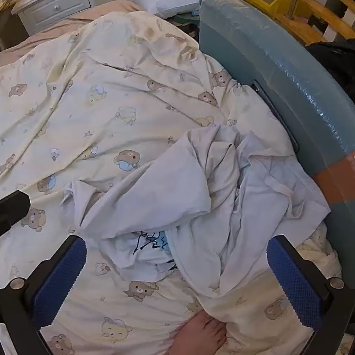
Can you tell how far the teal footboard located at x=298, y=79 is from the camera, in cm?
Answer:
Around 27 centimetres
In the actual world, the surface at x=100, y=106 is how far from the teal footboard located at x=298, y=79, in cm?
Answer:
Around 44 centimetres
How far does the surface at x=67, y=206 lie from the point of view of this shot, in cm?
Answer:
Around 42 centimetres
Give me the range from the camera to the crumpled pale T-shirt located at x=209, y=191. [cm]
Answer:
Around 38 centimetres
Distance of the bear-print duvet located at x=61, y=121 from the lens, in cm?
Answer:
Around 49 centimetres
